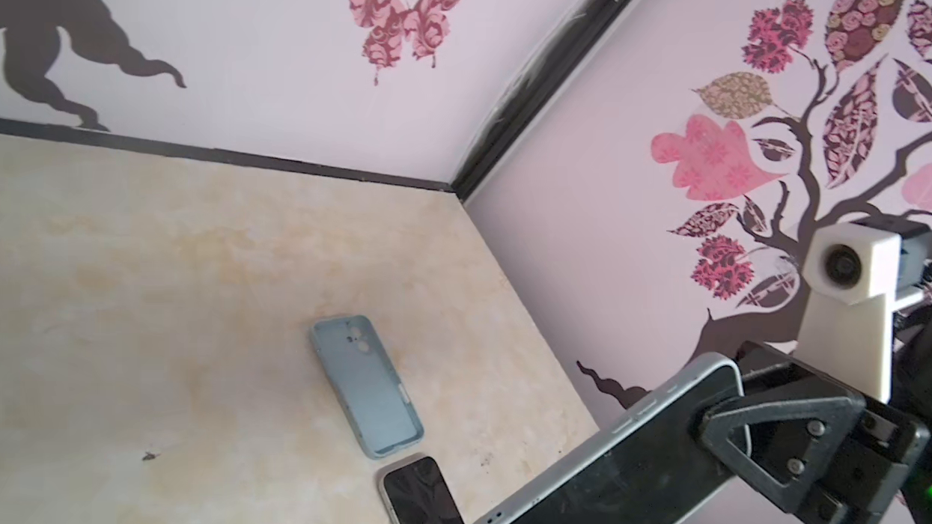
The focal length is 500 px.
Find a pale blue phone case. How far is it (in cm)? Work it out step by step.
Position in the image: (361, 374)
Edges: (335, 317), (398, 450)
Apparent size = √((398 - 335)² + (450 - 317)²) = 147 px
Actual size ≈ 15.2 cm
Distance from the camera = focal length × actual size / apparent size = 500 × 15.2 / 147 = 51.7 cm
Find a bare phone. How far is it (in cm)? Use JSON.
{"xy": [417, 495], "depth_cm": 48.9}
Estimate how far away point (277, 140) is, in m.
0.65
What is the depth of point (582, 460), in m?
0.22
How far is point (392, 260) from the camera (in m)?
0.68
